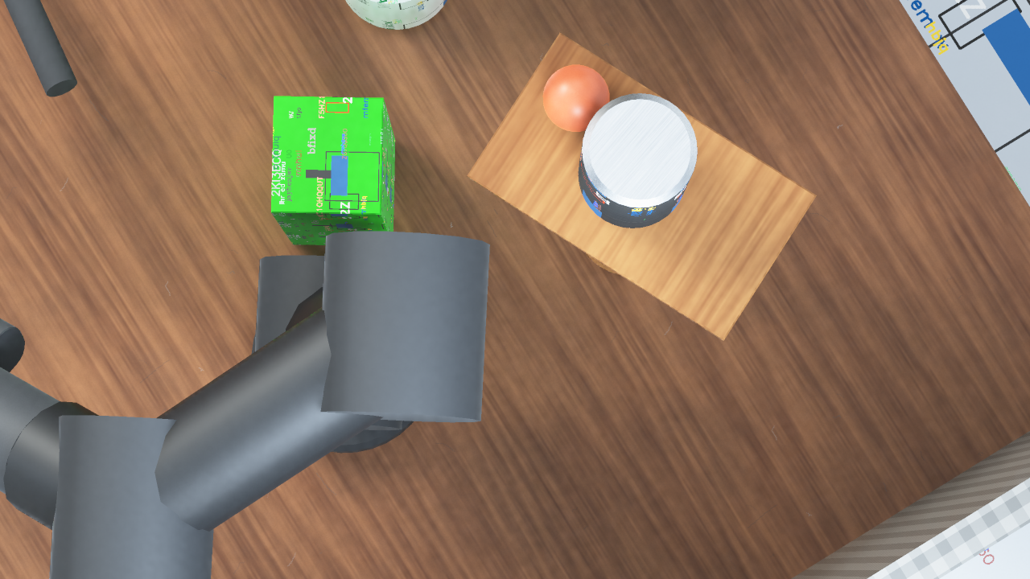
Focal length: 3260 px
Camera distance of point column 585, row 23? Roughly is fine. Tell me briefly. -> About 2.2m from the camera.
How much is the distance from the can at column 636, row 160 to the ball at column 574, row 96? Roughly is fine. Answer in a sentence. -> It comes to 0.1m.
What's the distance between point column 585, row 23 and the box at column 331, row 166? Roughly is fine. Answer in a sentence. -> They're about 0.3m apart.
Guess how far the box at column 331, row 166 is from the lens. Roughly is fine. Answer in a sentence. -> I'd estimate 2.0m.
